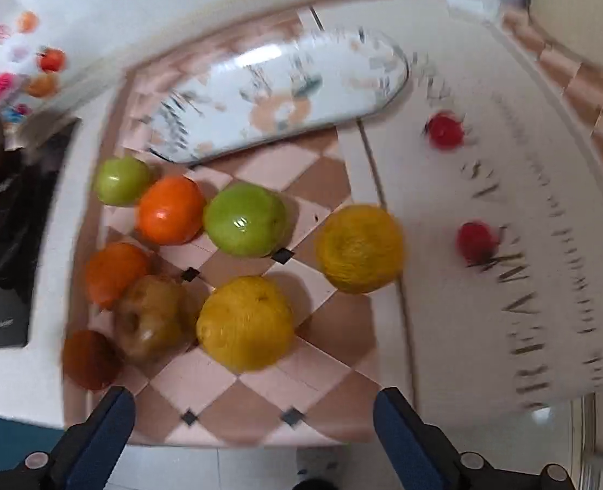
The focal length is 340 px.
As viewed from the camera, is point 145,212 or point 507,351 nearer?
point 507,351

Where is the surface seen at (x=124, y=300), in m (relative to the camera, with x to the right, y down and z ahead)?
(-0.124, 0.036, 0.210)

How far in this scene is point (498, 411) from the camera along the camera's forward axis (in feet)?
0.565

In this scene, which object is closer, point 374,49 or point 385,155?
point 385,155

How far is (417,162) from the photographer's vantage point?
0.258 m

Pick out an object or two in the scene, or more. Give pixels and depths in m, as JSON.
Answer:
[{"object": "pale tiled floor", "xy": [201, 485], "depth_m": 0.868}, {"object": "plate", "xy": [283, 94], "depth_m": 0.317}, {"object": "yellow citrus", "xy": [246, 322], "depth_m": 0.189}, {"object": "brownish apple", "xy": [154, 316], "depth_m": 0.208}]

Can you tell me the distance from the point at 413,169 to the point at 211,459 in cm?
106.1

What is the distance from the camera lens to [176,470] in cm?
90.6

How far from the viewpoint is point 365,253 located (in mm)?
189

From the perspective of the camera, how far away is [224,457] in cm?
89.5

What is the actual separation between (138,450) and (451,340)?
1.239 m

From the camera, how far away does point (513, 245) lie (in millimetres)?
213

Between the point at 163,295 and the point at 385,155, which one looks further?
the point at 385,155

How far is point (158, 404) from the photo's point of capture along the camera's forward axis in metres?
0.225

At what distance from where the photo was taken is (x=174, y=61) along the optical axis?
42.9 cm

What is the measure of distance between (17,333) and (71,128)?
35.0 cm

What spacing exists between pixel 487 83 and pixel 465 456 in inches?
13.41

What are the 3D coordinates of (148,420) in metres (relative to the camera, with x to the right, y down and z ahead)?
(-0.121, 0.139, 0.221)
